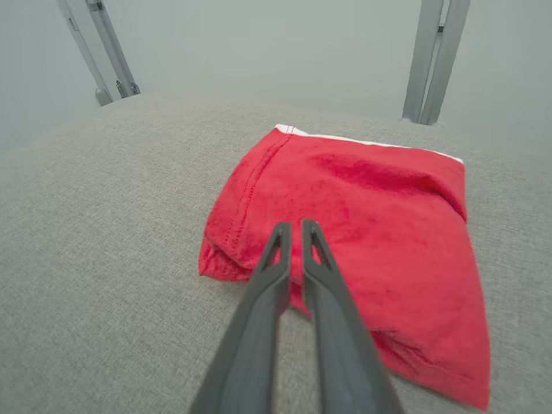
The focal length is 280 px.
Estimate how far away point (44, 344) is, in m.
0.18
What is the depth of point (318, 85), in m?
0.70
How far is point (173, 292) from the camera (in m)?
0.19
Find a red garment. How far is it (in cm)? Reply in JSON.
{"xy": [379, 191], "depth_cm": 19.1}
